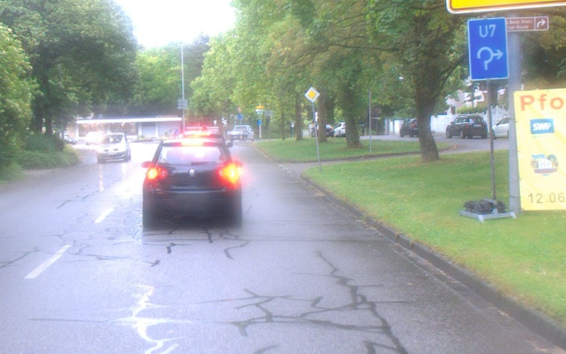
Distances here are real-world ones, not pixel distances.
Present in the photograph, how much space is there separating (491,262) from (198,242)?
4.57m

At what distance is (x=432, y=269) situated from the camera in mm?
9886

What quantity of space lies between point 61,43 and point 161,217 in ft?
108

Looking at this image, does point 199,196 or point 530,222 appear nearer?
point 530,222

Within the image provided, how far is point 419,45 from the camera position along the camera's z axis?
2717 centimetres

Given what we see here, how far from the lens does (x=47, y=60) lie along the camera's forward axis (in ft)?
145

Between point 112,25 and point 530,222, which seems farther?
point 112,25

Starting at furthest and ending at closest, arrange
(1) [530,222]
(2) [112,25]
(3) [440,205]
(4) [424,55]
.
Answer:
(2) [112,25], (4) [424,55], (3) [440,205], (1) [530,222]

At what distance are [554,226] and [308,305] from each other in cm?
483

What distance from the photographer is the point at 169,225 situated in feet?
46.6

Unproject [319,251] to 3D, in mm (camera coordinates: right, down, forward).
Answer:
(497, 959, 11337)

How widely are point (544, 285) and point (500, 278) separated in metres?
0.72

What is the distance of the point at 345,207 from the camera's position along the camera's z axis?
716 inches

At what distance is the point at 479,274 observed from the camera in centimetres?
886

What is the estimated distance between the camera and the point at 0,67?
2848cm

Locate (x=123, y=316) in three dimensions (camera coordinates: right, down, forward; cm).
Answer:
(-139, 116, 719)

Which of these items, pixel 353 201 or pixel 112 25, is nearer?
pixel 353 201

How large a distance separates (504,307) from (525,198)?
7.80 meters

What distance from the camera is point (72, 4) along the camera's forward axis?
38710mm

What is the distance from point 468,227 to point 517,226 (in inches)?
27.9

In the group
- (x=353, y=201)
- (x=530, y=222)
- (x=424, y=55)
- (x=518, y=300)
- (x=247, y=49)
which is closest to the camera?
(x=518, y=300)

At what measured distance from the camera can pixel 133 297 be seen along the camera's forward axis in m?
7.89

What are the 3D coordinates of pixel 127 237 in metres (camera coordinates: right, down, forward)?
(-2.38, 0.88, 12.54)
